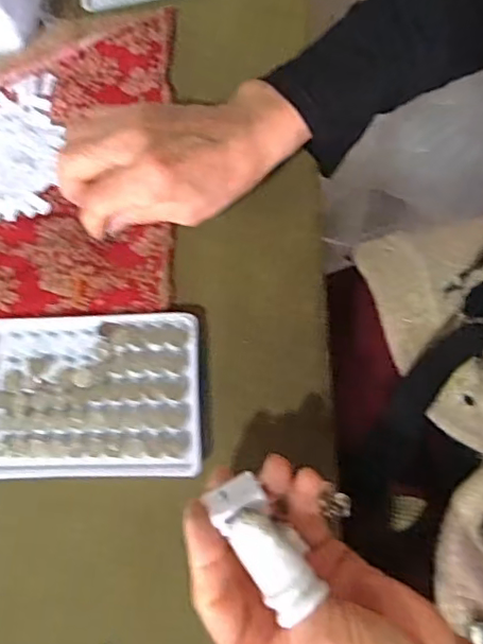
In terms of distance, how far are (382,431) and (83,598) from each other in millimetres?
241

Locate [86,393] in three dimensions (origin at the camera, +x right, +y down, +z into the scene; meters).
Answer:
(-0.093, 0.042, 0.360)

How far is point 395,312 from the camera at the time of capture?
1.503 feet

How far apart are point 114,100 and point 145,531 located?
285mm

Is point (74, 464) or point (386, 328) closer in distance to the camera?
point (74, 464)

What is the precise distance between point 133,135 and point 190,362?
0.453 ft

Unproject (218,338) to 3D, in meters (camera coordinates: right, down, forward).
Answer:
(-0.016, 0.010, 0.386)

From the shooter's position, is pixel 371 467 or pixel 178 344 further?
pixel 371 467

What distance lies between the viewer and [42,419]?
358 millimetres

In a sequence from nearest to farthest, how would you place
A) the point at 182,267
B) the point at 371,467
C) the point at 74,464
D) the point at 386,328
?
the point at 74,464, the point at 182,267, the point at 386,328, the point at 371,467

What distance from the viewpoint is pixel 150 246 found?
39.1cm

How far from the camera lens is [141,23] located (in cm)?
42.4

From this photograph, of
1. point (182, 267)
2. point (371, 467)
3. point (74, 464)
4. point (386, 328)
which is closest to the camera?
point (74, 464)

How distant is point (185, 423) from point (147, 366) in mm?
40

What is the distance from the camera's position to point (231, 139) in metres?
0.343

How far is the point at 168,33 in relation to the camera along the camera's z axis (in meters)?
0.428

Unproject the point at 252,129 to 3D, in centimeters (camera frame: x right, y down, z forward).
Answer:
(0.5, -11.2, 34.7)

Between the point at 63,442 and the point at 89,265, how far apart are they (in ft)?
0.370

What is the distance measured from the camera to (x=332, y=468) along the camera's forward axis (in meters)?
0.369

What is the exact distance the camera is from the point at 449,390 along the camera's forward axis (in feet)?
1.344

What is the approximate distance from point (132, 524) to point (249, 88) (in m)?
0.270

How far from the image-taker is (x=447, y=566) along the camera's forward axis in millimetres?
406

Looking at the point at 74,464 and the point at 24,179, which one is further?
the point at 24,179
